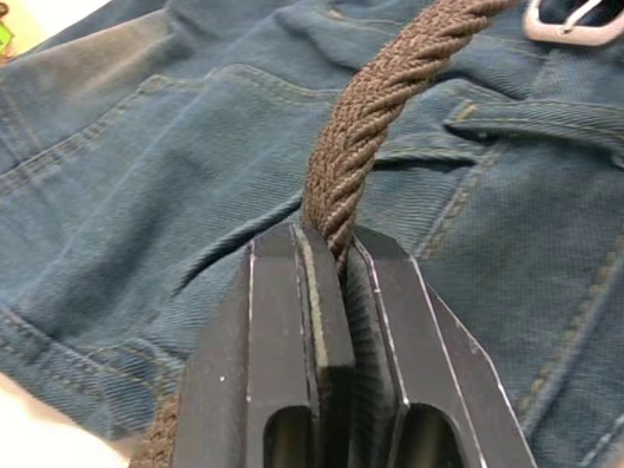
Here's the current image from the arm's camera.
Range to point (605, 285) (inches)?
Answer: 4.7 inches
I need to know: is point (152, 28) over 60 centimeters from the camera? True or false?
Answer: false
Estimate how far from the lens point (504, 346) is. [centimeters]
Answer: 12.0 centimeters
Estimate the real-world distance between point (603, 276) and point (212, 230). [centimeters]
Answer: 12.1 centimeters
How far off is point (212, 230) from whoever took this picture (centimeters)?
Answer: 19.1 centimeters
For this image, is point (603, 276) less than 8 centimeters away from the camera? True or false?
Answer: false
